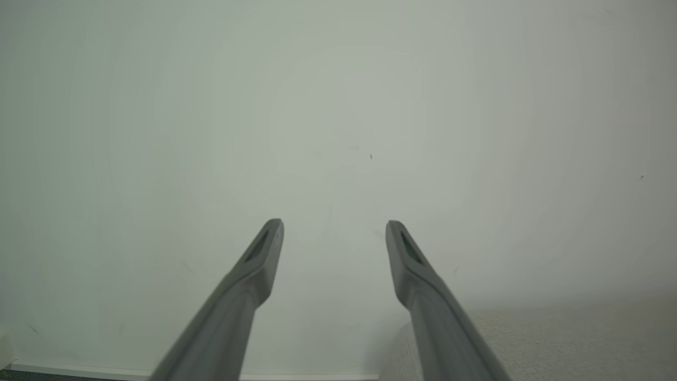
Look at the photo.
From this vantage point, how far off is the spot at <283, 275>? Give it in inches. Round it. Leave out the unit.
22
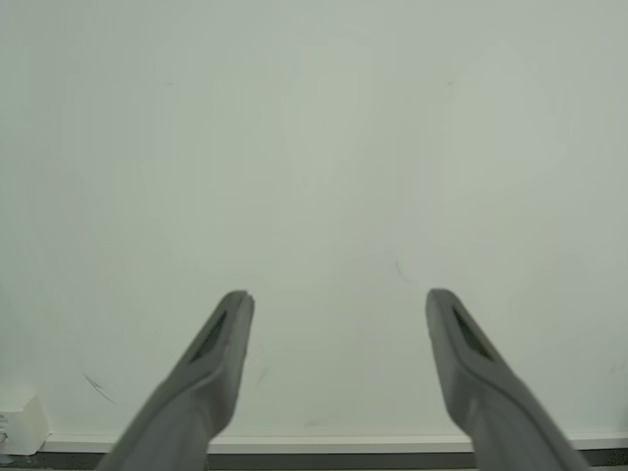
From this vantage point, how far off is the spot at <373, 337>? Give it in inches. Round it. Leave out the unit.
24
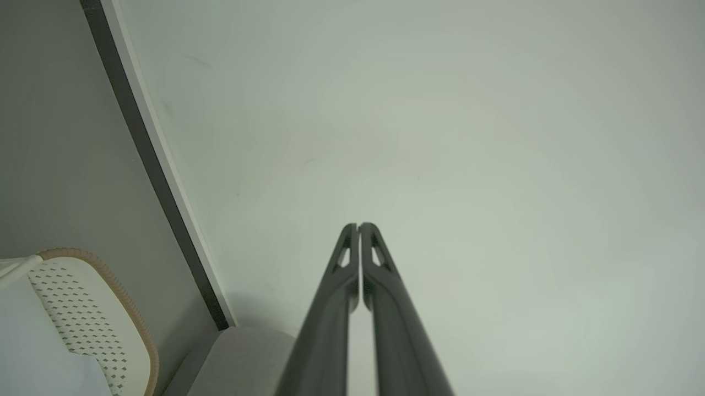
From this vantage point, how far off is the spot at <634, 74>? Give it in inches. Round it. Leave out the unit.
18
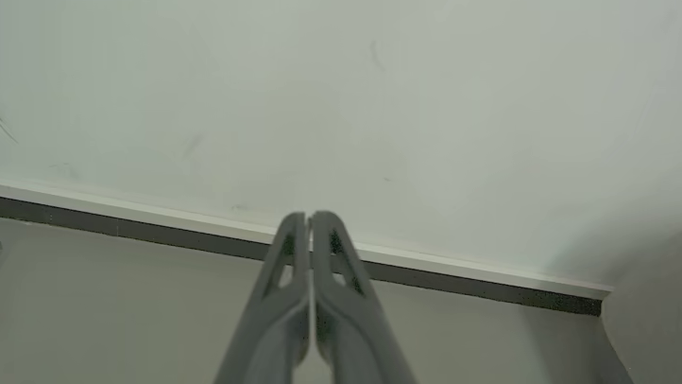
From this vantage point, how far off is the spot at <413, 221>? Give it in inches. Round it. Leave out the unit.
28
